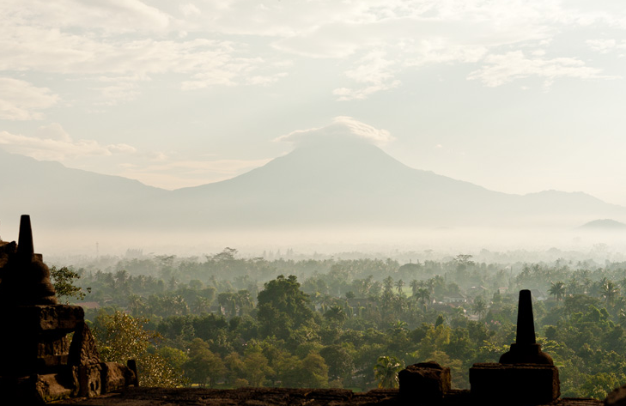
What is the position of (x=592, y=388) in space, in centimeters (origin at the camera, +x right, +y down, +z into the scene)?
(2064, 1367, 5036)

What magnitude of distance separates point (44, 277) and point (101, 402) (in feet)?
6.70

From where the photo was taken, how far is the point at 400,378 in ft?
24.1

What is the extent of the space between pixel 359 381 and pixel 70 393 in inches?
2485

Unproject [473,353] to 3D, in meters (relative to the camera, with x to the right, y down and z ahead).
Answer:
(16.06, 15.02, 68.17)

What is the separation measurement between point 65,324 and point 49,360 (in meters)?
0.49

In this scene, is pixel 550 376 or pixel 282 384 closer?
pixel 550 376

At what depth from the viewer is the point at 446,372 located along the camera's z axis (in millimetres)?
7703

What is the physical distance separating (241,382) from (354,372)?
13317 millimetres

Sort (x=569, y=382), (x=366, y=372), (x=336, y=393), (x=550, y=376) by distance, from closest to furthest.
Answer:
(x=550, y=376) → (x=336, y=393) → (x=569, y=382) → (x=366, y=372)

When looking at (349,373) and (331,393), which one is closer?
(331,393)

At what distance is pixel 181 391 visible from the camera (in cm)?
881

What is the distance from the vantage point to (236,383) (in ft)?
205

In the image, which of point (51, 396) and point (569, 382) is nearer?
point (51, 396)

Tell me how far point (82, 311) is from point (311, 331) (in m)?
71.5

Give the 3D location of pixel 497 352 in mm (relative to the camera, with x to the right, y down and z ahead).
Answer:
(18260, 14768, 67460)

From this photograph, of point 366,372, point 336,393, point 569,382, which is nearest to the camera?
point 336,393

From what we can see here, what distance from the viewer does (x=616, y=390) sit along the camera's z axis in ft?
11.6

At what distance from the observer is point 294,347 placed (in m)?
77.6

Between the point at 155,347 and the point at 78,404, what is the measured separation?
65.2 meters

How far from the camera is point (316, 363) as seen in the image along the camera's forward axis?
63.4m

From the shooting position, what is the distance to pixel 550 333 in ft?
247

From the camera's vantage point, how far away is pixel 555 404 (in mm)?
6767
